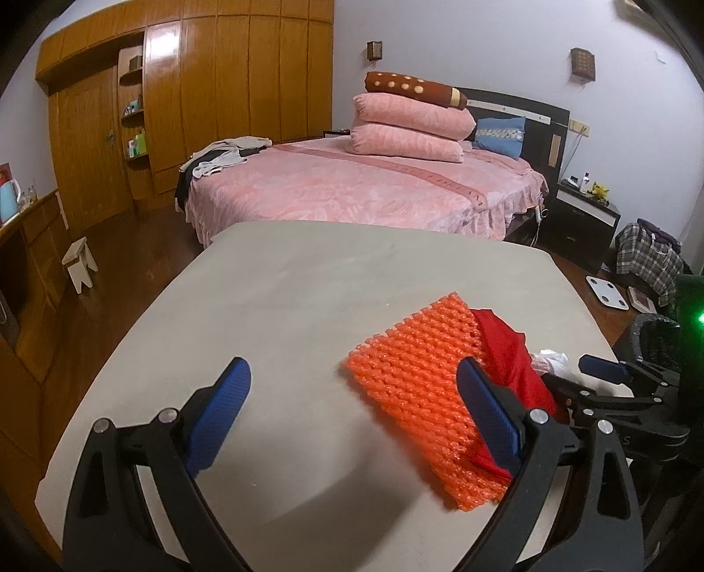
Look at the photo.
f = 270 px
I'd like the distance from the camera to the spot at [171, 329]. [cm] Approximately 23.9 cm.
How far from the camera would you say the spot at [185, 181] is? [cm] Approximately 123.7 cm.
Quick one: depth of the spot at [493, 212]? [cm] Approximately 93.7 cm.
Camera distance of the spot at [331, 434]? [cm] Approximately 16.8 cm.
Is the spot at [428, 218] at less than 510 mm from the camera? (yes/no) No.
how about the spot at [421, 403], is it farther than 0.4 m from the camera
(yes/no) No.
